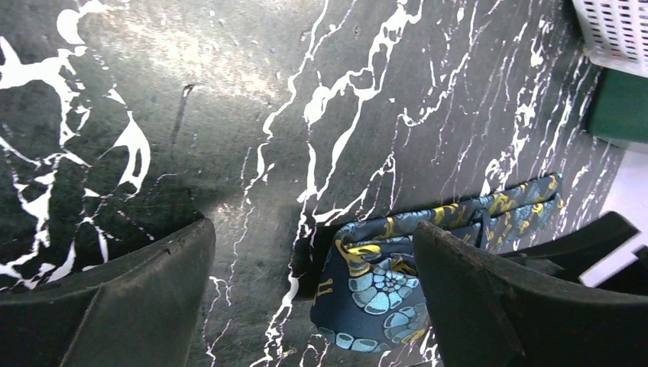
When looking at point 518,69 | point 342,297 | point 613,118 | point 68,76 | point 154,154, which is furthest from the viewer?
point 613,118

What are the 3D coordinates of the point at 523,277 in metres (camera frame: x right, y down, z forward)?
(0.051, 0.023, 0.081)

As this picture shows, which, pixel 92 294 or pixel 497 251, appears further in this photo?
pixel 497 251

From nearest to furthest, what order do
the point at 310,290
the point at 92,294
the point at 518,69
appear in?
the point at 92,294
the point at 310,290
the point at 518,69

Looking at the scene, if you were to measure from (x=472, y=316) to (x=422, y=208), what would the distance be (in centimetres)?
17.0

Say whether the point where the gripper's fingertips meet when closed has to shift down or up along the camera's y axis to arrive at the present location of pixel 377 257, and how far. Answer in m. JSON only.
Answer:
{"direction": "down", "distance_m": 0.020}

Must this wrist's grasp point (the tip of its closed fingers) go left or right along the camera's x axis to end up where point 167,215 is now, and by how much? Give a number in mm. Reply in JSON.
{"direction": "left", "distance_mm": 61}

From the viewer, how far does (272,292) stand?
0.186 meters

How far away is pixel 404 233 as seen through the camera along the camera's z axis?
234mm

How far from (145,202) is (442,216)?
0.215 m

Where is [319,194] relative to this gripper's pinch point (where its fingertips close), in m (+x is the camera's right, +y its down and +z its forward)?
(0.003, -0.013, 0.038)

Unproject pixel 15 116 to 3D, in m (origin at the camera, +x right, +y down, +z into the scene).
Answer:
(-0.095, -0.022, 0.102)

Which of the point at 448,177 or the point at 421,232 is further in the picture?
the point at 448,177

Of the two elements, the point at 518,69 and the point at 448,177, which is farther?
the point at 518,69

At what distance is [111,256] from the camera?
0.427ft

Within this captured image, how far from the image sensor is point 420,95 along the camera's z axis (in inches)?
8.58

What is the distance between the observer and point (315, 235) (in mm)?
194

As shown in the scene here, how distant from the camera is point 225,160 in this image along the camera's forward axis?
0.148 metres

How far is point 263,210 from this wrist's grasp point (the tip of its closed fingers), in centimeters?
3.2

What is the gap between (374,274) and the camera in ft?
0.545

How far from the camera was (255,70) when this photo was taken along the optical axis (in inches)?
5.71

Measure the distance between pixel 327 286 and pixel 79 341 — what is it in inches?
4.92

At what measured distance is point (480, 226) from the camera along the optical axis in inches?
11.44

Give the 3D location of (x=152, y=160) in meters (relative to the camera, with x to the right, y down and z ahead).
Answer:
(-0.065, -0.010, 0.130)

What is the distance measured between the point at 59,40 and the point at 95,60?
0.034 ft

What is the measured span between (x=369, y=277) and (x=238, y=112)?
0.101 metres

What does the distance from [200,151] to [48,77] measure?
5.5 cm
